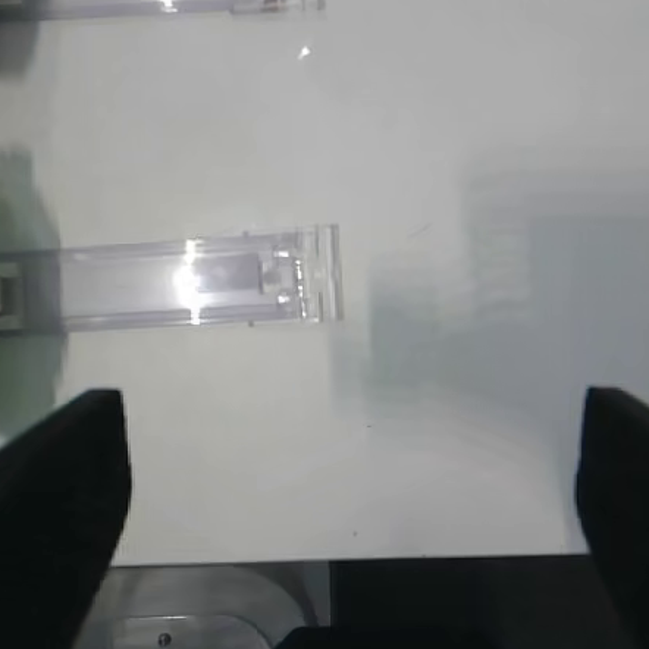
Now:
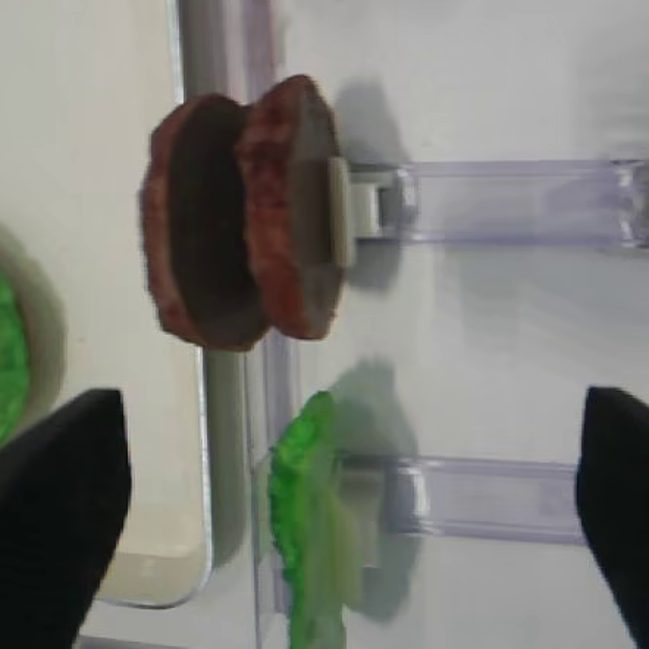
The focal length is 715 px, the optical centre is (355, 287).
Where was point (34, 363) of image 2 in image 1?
out of view
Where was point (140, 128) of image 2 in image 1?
out of view
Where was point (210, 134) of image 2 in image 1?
out of view
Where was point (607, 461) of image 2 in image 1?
on the gripper
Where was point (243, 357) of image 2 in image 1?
out of view
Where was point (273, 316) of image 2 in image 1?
out of view
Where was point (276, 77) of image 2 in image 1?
out of view
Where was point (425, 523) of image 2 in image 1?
[70, 323]
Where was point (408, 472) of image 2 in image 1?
[51, 267]
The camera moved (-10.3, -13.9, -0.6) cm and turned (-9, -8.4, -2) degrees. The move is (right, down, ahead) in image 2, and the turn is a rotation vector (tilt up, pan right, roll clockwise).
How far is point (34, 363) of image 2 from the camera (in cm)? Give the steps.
In image 1: out of view, so can't triangulate
Estimated depth ≈ 33.1 cm
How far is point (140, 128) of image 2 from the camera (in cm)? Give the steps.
In image 1: out of view, so can't triangulate
Estimated depth ≈ 30.6 cm
